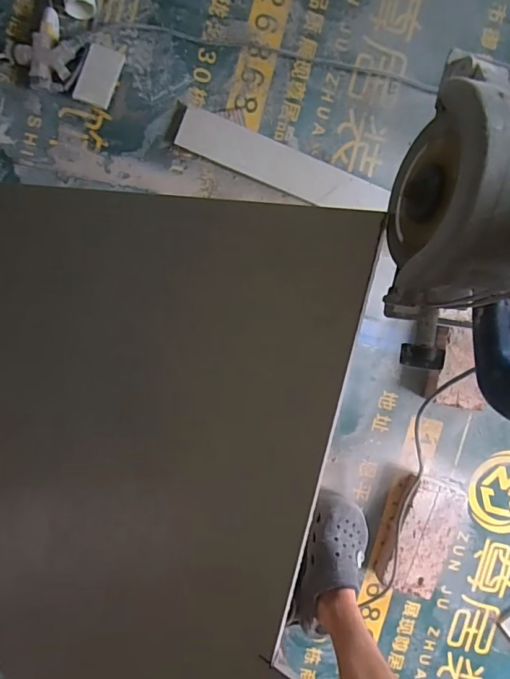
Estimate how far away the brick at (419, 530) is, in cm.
86.1
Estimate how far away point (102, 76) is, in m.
0.774
